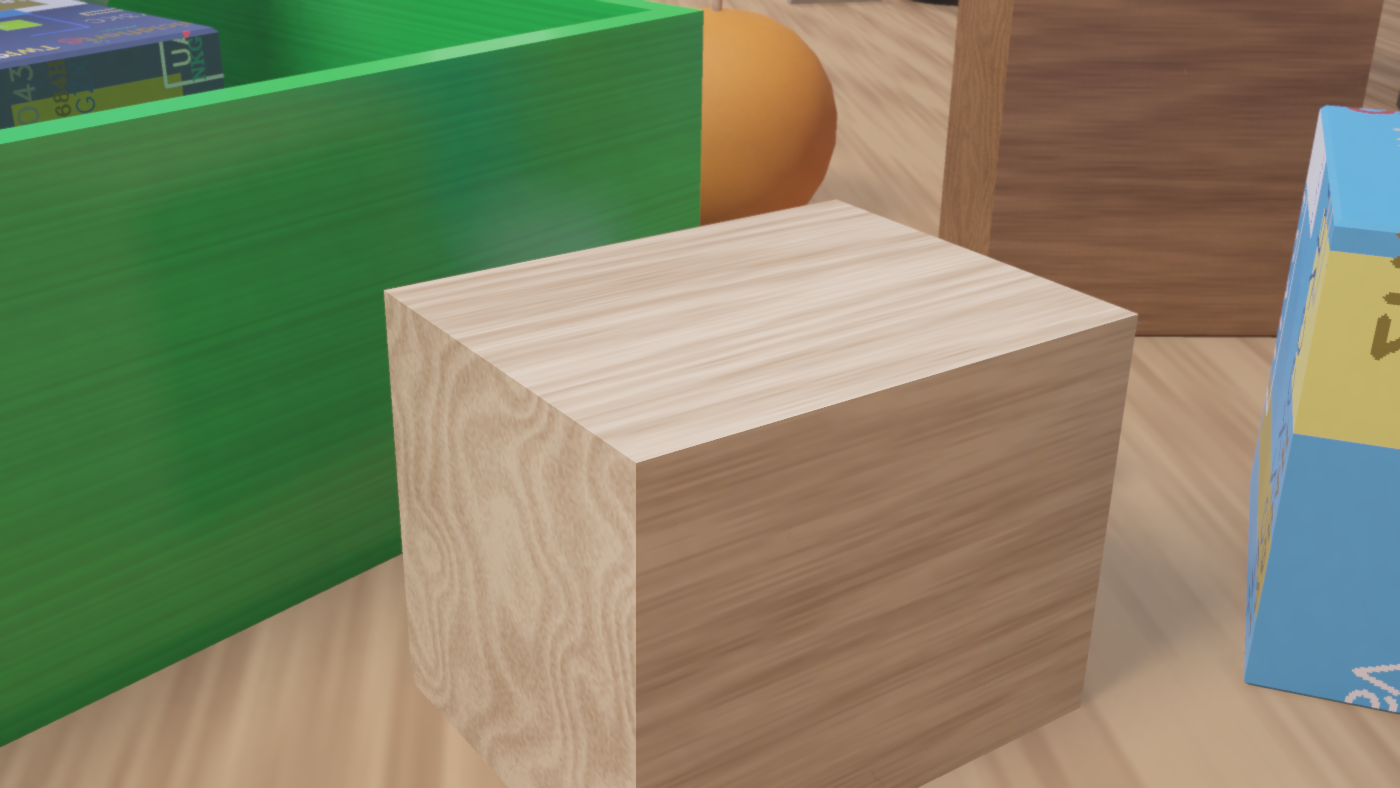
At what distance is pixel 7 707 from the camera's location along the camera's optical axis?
18.8cm

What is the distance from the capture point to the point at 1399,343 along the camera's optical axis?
7.16 inches

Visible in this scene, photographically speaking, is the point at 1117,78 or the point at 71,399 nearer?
the point at 71,399

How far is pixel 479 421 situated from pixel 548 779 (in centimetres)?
4.3

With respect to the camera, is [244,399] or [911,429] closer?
[911,429]

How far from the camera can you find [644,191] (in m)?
0.255

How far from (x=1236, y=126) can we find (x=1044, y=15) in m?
0.047

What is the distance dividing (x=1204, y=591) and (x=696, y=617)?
0.359 ft

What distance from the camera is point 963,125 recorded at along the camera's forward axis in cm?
34.0

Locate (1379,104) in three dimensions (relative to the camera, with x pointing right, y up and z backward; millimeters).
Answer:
(242, 103, -534)

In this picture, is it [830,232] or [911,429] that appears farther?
[830,232]

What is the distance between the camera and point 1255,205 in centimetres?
31.2

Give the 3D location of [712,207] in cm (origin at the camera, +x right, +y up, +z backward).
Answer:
(0.3, 4.4, -35.4)

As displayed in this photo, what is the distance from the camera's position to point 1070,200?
0.310 m

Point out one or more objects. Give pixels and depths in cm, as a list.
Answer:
- block (753,503): 15.1 cm

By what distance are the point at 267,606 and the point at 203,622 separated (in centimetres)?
1.0

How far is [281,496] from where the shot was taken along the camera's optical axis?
213mm

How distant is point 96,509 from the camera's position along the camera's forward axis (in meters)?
0.190
